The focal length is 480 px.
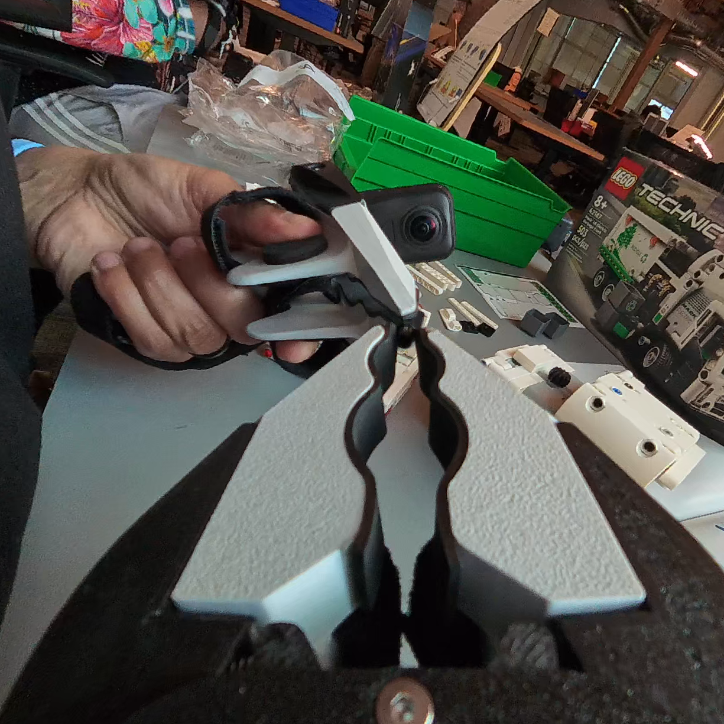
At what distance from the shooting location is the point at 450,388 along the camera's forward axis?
4.10 inches

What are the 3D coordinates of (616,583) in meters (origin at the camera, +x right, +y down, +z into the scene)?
(0.035, 0.031, 0.061)

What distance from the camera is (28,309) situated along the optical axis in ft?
0.731

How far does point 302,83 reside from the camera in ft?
2.024

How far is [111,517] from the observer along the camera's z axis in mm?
216

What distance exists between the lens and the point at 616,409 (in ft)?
0.749

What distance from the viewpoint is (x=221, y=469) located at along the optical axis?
87 mm

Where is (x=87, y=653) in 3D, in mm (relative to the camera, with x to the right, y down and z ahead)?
(-33, 36, 61)

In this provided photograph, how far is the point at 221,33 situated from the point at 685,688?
4.039 ft

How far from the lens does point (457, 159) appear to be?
0.758 m

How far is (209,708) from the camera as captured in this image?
1.98 inches

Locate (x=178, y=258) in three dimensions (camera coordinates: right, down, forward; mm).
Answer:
(-77, -44, 219)

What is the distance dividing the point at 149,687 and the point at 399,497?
224 mm

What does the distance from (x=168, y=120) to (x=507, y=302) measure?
48.2 cm

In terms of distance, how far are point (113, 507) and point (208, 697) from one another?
19.4 cm

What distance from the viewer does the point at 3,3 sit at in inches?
19.88
